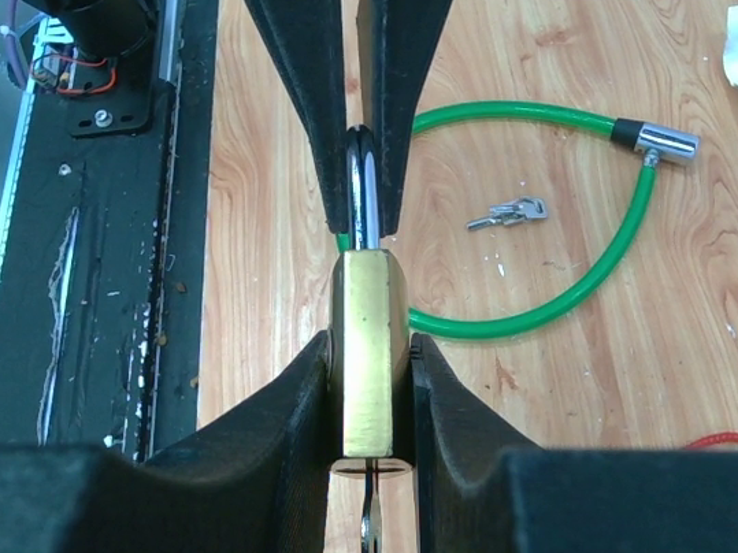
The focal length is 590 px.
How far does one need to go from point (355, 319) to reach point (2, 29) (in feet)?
1.906

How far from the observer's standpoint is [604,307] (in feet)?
1.256

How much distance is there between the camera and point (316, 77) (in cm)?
12.7

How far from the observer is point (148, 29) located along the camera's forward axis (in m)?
0.512

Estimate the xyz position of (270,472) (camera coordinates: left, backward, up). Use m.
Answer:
(0.013, -0.078, -0.026)

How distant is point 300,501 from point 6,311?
423 millimetres

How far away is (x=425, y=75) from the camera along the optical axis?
13.0 centimetres

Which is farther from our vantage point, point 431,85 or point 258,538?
point 431,85

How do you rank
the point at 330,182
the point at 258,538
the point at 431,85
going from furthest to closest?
the point at 431,85 → the point at 330,182 → the point at 258,538

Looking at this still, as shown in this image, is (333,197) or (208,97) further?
(208,97)

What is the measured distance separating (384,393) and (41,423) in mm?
379

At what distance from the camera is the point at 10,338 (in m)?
0.431

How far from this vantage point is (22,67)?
52.9 cm

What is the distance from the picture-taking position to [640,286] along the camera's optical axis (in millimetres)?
385

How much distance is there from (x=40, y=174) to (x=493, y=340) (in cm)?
37.8

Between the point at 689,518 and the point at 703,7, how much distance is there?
554 mm

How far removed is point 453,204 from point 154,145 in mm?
247

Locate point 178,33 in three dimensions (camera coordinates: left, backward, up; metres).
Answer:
(0.172, -0.540, 0.221)

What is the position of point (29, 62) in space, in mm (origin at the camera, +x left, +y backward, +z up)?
(300, -532, 190)

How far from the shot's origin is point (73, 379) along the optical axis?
1.363ft

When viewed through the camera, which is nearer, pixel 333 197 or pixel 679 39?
pixel 333 197

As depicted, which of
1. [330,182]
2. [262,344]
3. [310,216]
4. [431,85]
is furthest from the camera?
[431,85]

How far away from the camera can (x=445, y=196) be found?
0.430 metres
